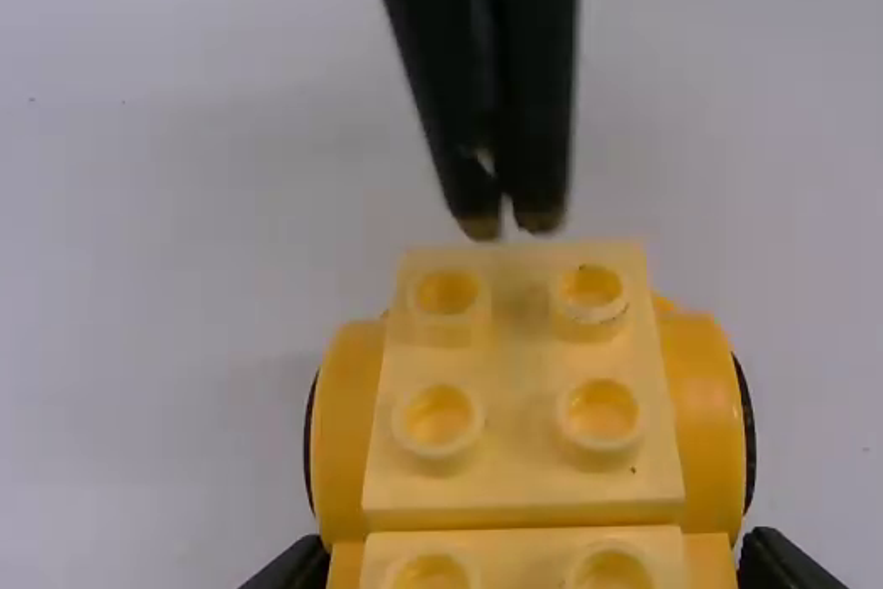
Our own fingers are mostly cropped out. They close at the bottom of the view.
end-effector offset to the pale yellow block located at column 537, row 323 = 0.1 cm to the left / 4.1 cm up / 0.4 cm back
